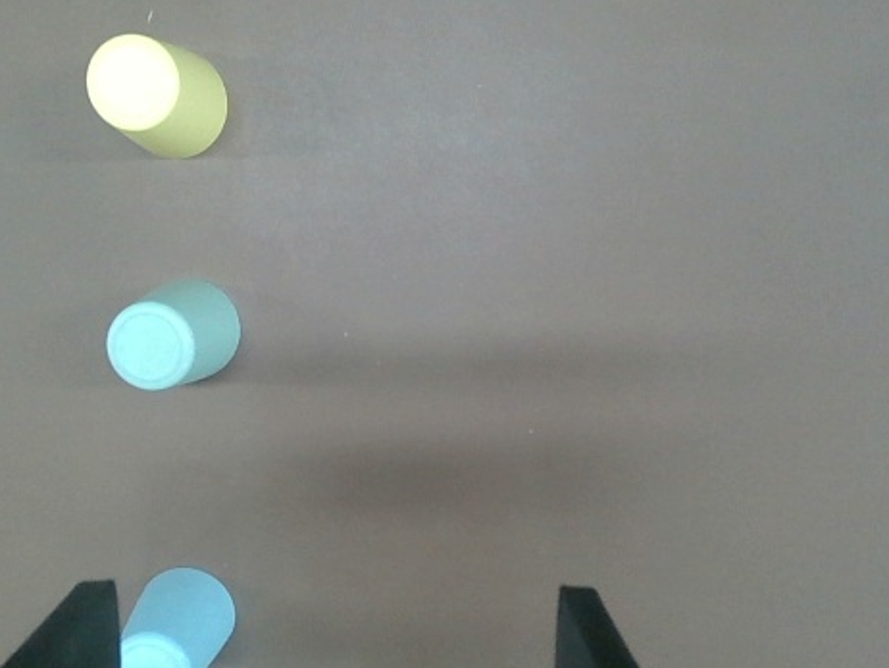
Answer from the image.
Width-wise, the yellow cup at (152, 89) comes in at 6.6 centimeters.
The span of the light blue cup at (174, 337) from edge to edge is 6.3 centimeters.
